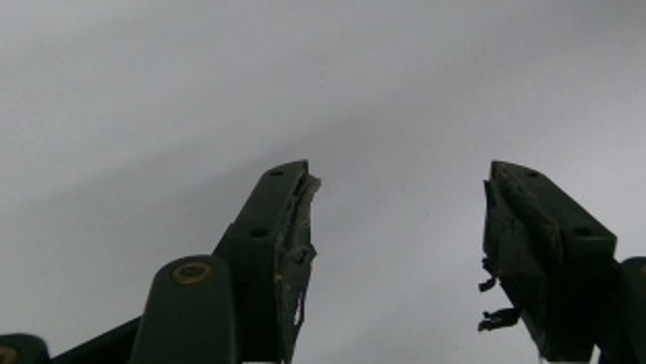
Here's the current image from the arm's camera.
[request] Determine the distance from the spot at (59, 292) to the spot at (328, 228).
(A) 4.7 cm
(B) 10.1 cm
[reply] (B) 10.1 cm
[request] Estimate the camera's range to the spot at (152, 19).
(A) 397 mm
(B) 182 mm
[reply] (B) 182 mm
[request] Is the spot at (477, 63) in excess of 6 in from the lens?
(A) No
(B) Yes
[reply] (B) Yes
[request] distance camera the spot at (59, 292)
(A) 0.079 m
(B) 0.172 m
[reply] (B) 0.172 m
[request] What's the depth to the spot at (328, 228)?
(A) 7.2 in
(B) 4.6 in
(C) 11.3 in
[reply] (A) 7.2 in
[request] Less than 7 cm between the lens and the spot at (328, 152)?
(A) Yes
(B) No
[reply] (B) No
